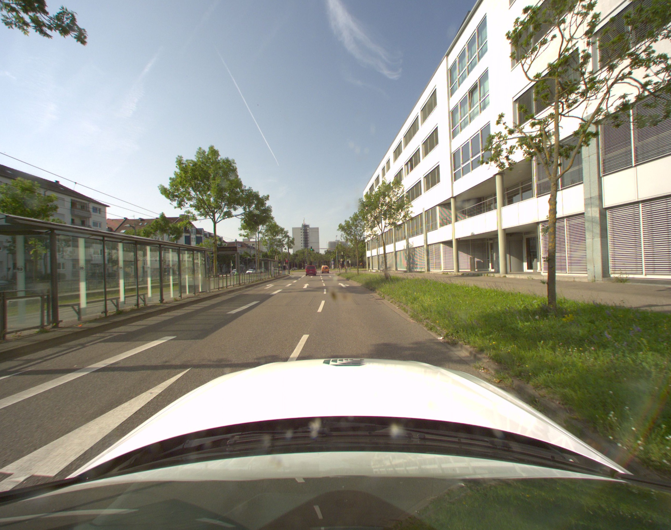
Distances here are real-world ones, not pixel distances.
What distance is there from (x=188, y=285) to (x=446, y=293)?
13.2 metres

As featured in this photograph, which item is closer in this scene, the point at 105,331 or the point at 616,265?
the point at 105,331

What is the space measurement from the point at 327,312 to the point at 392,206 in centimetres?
1199

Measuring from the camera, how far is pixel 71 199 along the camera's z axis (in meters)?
42.9

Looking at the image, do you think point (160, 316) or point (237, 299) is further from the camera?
point (237, 299)

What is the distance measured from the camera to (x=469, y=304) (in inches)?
284

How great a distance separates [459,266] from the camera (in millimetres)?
20989

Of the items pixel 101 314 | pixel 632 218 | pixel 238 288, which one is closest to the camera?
pixel 101 314

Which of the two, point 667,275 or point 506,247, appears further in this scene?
point 506,247

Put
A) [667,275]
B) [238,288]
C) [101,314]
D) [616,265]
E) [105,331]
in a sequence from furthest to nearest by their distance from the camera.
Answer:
[238,288], [616,265], [667,275], [101,314], [105,331]

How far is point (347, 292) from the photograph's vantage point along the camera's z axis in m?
15.1

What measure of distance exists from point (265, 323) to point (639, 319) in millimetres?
7627

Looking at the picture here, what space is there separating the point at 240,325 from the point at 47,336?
3.78m

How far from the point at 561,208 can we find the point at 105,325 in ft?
58.4

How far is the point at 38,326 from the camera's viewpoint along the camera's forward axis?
5.58 meters

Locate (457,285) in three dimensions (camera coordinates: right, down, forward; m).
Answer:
(4.85, 0.88, 10.40)

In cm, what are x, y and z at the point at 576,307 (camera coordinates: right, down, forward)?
(508, 93, 539)

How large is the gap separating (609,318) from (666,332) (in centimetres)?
87

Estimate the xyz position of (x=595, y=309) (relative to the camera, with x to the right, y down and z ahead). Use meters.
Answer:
(5.18, 0.92, 5.11)

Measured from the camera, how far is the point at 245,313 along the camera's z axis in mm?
8444

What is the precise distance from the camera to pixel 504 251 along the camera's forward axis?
51.3 ft

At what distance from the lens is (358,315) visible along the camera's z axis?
25.6 feet

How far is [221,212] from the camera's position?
14.6 meters
